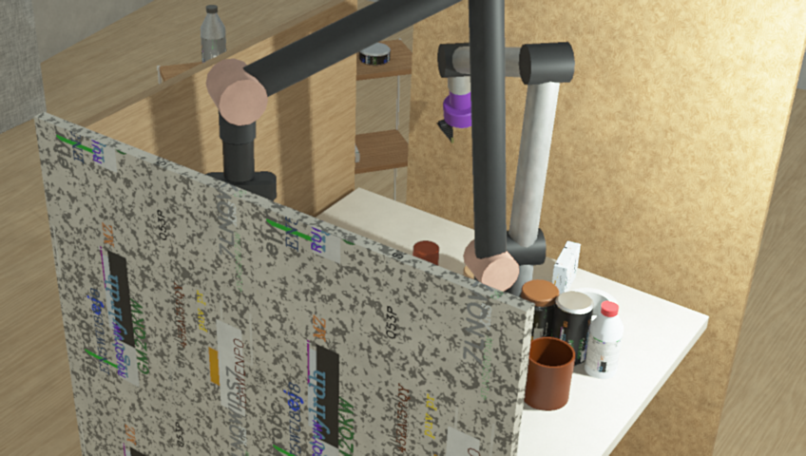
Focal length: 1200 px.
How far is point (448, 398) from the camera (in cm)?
153.3
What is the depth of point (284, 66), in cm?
168.0
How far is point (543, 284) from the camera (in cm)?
213.2
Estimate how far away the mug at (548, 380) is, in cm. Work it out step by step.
Physical span ~ 12.3 cm
Opposite edges: (545, 411), (553, 338)
Span in pixels = sqrt((553 - 545)**2 + (411 - 338)**2) = 73 px
Depth = focal length * physical span / span in pixels = 1200 * 12.3 / 73 = 202.2 cm
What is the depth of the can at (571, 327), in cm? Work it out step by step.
Physical span ~ 6.3 cm
Opposite edges: (553, 325), (589, 330)
Span in pixels = sqrt((589 - 553)**2 + (330 - 325)**2) = 36 px
Depth = focal length * physical span / span in pixels = 1200 * 6.3 / 36 = 210.0 cm
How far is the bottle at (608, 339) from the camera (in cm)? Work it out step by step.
Physical span ~ 5.3 cm
Opposite edges: (590, 337), (621, 342)
Span in pixels = sqrt((621 - 590)**2 + (342 - 337)**2) = 31 px
Depth = focal length * physical span / span in pixels = 1200 * 5.3 / 31 = 205.2 cm
